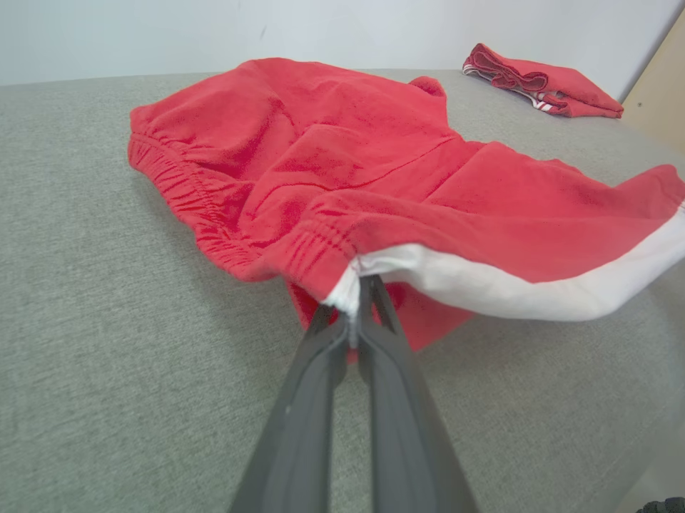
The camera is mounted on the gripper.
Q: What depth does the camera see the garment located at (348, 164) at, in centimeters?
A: 24 cm
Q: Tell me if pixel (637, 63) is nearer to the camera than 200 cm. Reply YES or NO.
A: YES
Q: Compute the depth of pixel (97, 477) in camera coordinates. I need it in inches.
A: 5 in
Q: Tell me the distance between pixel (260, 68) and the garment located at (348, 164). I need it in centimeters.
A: 13 cm
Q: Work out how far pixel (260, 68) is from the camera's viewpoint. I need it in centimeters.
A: 29 cm
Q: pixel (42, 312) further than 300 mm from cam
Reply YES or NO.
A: NO
